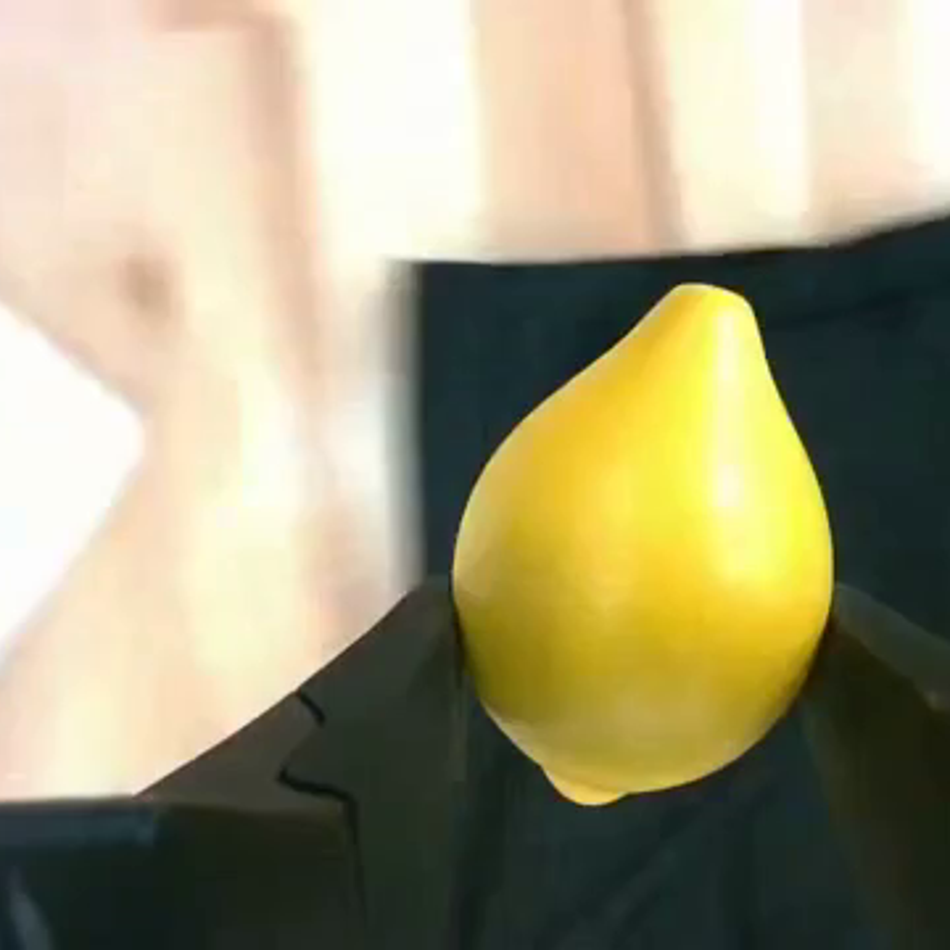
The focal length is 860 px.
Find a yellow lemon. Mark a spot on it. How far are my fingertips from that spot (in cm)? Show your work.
Where the fingertips would meet: pixel (656, 621), depth ≈ 10.9 cm
Yellow lemon: pixel (642, 558), depth ≈ 8.0 cm
Ahead = object depth − fingertip depth = 8.0 − 10.9 = -2.9 cm
Right of the fingertips ≈ -0.4 cm
Down from the fingertips ≈ -1.1 cm
Total distance = √(ahead² + right² + down²) = √((-2.9)² + (-0.4)² + (-1.1)²) = 3.1 cm
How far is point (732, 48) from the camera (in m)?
0.22
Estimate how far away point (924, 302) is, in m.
0.21
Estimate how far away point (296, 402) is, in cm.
23.4
